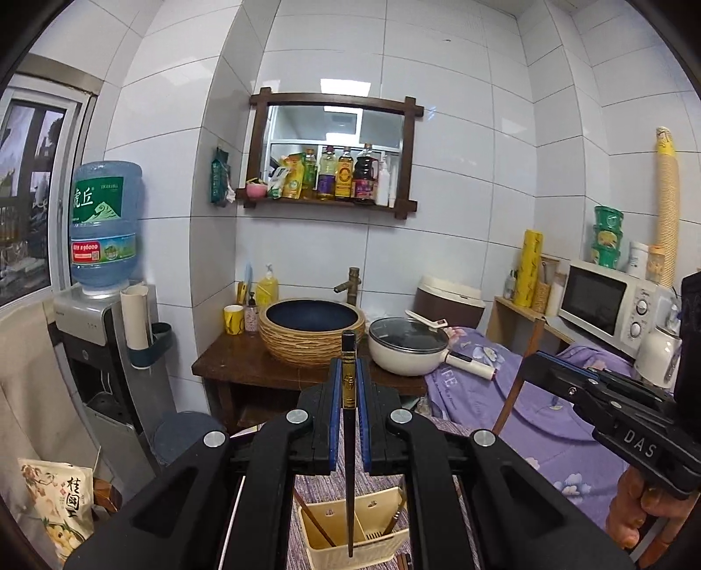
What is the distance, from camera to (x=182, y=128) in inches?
24.40

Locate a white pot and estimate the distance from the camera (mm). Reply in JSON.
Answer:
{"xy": [408, 346], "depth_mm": 809}

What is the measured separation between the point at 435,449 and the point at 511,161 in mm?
1457

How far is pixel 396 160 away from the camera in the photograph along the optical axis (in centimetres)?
105.2

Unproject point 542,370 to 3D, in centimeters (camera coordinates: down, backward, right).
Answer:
(4.3, -12.1, 11.0)

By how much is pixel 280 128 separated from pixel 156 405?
48.95 inches

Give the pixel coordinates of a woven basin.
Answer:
[311, 331]

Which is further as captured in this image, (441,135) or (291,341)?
(441,135)

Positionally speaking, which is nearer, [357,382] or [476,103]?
[357,382]

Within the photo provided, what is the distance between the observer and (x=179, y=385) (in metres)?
0.857

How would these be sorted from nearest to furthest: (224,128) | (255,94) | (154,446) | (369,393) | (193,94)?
(369,393), (193,94), (154,446), (224,128), (255,94)

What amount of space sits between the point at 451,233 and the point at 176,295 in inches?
45.30

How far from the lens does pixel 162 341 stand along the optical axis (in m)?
0.683

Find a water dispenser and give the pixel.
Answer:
(105, 307)

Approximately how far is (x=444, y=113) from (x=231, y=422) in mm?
1591

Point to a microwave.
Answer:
[607,307]

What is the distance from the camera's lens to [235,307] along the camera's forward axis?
3.515 feet

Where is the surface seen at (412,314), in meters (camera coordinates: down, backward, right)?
(0.065, -0.887, 0.209)

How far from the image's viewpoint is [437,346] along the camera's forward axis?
823 millimetres

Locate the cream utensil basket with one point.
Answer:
(359, 537)

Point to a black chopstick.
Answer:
[349, 474]

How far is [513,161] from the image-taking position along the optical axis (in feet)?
3.457

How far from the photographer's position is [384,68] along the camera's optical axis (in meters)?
0.921
